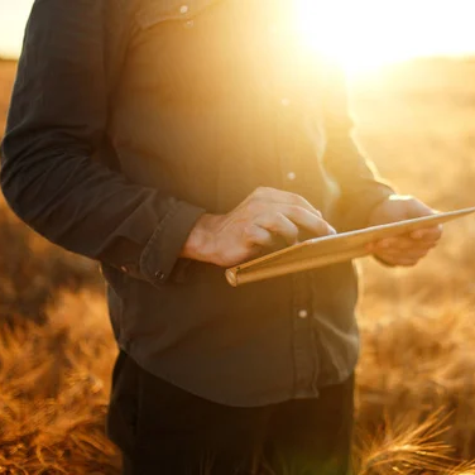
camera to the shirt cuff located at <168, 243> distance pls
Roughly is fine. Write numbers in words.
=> Seventy centimetres.
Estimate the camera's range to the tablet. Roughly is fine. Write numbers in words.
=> Sixty-eight centimetres.
